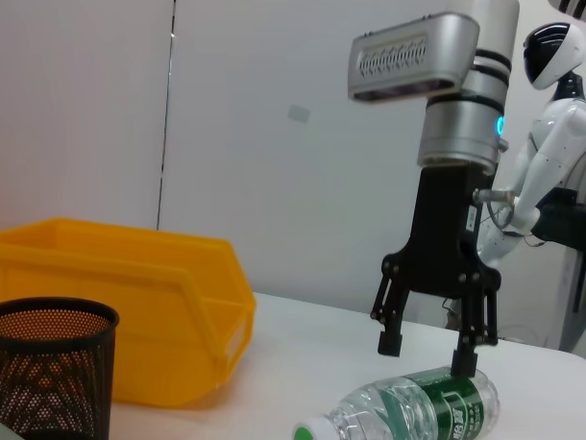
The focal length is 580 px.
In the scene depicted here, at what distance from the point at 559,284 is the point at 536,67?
0.745 m

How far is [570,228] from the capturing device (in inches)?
76.49

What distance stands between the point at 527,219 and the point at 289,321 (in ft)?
4.338

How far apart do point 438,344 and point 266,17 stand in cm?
49.7

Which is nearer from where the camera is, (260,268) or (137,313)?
(137,313)

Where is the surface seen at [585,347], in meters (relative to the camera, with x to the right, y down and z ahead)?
(0.945, 0.413, 1.931)

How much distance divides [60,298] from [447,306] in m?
1.788

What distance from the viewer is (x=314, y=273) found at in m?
0.849

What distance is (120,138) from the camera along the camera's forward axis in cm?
75.1

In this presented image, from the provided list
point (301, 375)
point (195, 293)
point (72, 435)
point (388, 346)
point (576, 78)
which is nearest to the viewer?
point (72, 435)

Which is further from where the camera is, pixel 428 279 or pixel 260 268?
pixel 260 268

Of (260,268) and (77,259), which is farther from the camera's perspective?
(260,268)

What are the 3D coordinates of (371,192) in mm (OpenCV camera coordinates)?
(110, -39, 825)

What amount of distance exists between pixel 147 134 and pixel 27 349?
0.538m

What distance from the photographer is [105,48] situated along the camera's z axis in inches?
27.09

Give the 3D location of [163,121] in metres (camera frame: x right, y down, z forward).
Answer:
(-0.191, -0.146, 0.864)

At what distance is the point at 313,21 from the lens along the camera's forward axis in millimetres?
817

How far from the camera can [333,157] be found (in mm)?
829

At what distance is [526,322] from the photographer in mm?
2192

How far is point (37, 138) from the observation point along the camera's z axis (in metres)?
0.593

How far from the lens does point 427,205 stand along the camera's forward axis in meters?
0.472

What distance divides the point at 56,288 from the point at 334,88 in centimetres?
49.7

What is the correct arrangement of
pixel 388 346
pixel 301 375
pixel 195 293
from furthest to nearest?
pixel 301 375 > pixel 388 346 > pixel 195 293
